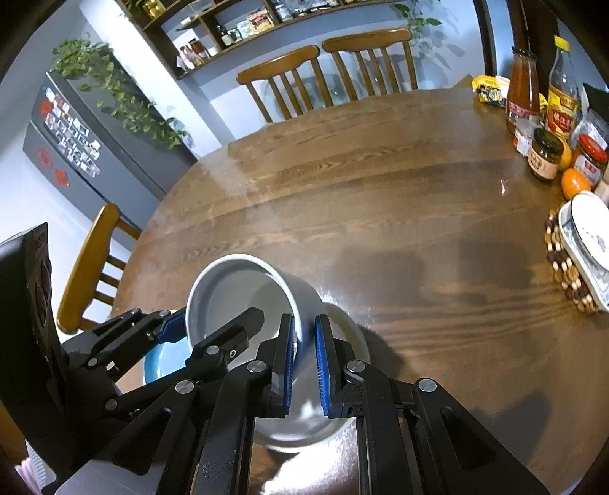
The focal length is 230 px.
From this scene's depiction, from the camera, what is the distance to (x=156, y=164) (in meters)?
1.103

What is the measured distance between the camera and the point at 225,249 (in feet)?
1.209

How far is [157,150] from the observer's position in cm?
109.5

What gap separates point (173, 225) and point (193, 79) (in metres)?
1.191

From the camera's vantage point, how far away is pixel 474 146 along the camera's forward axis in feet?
0.928

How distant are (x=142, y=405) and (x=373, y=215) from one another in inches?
11.84

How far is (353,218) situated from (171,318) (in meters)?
0.247

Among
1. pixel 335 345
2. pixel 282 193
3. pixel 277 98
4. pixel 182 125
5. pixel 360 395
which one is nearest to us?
pixel 360 395

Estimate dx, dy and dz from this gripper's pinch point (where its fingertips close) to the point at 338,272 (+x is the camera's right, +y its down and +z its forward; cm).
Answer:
(4.1, -2.2, 14.1)

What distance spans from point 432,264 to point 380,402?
0.211m

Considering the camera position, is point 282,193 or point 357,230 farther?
point 282,193

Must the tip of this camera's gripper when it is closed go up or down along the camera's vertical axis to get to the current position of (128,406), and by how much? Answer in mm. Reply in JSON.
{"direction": "down", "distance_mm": 23}

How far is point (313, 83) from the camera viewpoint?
1.017 metres

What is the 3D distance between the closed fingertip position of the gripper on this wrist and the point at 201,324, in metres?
0.068

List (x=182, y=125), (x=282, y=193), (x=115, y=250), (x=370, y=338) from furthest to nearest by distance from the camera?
(x=115, y=250)
(x=182, y=125)
(x=282, y=193)
(x=370, y=338)

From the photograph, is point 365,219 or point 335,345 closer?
point 335,345

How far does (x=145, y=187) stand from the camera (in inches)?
40.96

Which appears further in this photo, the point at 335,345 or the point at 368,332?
the point at 368,332

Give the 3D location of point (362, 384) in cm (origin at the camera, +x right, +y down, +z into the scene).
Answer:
(2.0, 4.2, 7.0)

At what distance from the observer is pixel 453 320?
19.1cm

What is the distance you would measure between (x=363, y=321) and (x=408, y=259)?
8.5 centimetres

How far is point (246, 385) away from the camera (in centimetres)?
6.8

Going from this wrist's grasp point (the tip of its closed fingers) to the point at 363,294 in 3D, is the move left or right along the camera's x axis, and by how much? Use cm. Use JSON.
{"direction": "right", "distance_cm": 6.4}

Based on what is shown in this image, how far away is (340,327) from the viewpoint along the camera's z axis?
0.583ft

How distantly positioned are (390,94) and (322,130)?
22.7 centimetres

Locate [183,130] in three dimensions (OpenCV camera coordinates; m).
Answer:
(-0.746, -0.818, 1.170)

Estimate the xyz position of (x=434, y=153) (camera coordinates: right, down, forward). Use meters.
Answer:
(0.214, -0.173, 0.307)
